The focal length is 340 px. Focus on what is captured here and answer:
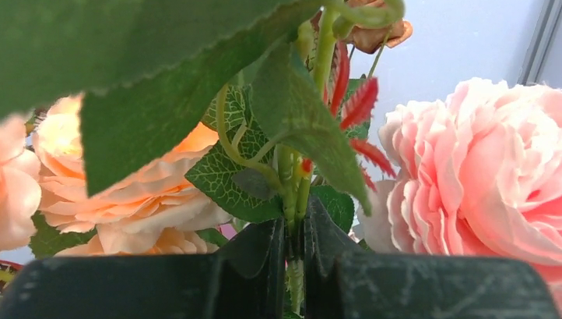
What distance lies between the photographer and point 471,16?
57.2 centimetres

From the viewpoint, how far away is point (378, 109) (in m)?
0.581

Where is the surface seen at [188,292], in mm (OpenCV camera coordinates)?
(-9, 13, 33)

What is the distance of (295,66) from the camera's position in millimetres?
78

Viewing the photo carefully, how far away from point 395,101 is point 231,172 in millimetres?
538

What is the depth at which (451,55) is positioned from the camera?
596mm

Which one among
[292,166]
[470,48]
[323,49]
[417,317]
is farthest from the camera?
[470,48]

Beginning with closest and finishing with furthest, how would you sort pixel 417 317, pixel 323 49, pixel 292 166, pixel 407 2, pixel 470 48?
pixel 417 317
pixel 323 49
pixel 292 166
pixel 407 2
pixel 470 48

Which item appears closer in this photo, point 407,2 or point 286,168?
point 286,168

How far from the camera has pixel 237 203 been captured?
0.367ft

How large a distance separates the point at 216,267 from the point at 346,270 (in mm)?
14

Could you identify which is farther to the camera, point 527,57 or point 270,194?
point 527,57

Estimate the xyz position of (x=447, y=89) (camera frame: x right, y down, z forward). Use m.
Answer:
(0.321, -0.135, 0.630)

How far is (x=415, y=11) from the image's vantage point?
51.9cm

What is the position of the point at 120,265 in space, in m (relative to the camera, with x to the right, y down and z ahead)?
(-0.016, 0.011, 0.035)

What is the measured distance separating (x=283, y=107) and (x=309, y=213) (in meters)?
0.046

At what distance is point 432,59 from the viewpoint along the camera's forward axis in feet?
1.903

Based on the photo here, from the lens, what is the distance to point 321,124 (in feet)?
0.263

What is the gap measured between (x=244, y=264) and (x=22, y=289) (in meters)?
0.046

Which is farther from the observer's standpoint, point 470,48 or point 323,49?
point 470,48

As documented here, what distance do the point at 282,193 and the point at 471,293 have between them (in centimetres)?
8.2

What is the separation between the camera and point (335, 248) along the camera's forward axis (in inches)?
3.39

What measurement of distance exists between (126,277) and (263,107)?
0.204 ft
